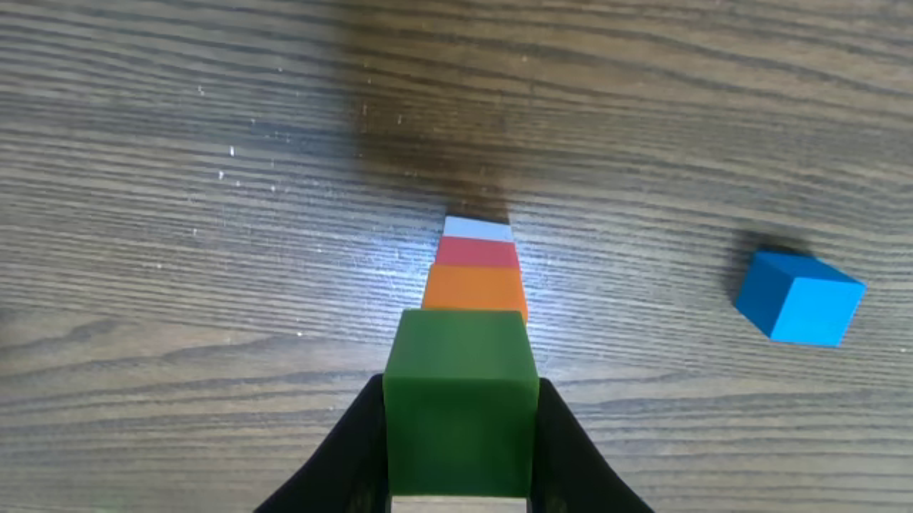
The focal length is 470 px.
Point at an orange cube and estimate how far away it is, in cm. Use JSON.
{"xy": [464, 287], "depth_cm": 12.3}
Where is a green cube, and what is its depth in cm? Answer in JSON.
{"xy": [461, 378], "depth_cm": 8.1}
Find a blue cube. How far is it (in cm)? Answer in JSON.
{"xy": [801, 298], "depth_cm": 16.5}
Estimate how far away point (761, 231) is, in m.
0.183
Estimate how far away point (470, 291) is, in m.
0.121
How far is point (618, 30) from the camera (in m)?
0.159
